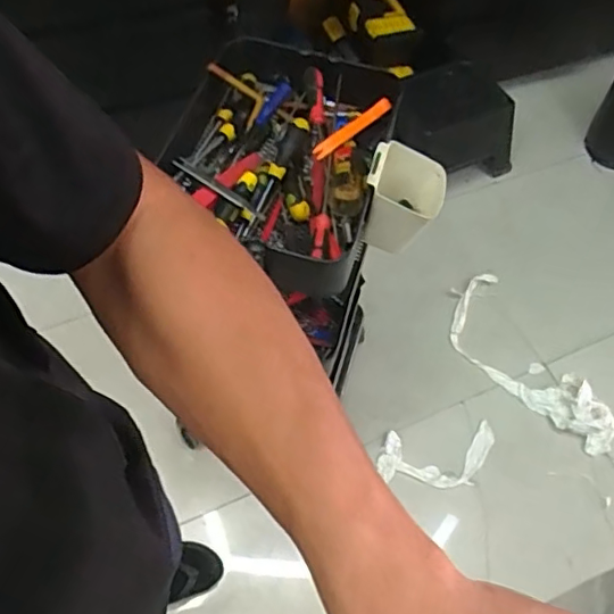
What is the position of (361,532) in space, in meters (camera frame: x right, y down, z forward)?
(0.022, 0.092, 0.260)

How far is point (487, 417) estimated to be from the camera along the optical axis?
1.588m

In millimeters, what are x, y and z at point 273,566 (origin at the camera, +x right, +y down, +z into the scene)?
(-73, 580, 1429)

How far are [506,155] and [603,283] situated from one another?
1.807 feet

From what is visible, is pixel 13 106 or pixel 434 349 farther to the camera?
pixel 434 349

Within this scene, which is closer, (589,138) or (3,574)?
(3,574)

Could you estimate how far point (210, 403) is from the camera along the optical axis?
293 millimetres

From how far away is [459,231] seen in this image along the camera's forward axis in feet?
6.309

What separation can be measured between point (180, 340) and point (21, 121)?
106 mm

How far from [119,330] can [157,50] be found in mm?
1345

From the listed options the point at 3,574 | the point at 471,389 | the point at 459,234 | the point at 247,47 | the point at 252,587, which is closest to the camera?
the point at 3,574

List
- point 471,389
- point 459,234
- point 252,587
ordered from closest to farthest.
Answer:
point 252,587
point 471,389
point 459,234

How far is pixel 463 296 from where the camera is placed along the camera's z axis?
1744 mm

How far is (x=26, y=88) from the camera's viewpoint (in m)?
0.253

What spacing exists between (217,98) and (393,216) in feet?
1.238

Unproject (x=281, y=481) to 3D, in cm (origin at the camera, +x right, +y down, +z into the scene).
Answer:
(-1.1, 7.5, 27.5)

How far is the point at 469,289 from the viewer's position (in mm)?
1749

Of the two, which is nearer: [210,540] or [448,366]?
[210,540]

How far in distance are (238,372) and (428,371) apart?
4.667ft

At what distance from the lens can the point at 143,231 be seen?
0.298m

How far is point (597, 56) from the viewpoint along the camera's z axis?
6.466ft

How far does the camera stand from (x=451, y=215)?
1953 millimetres

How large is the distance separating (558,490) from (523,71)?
1.391 meters
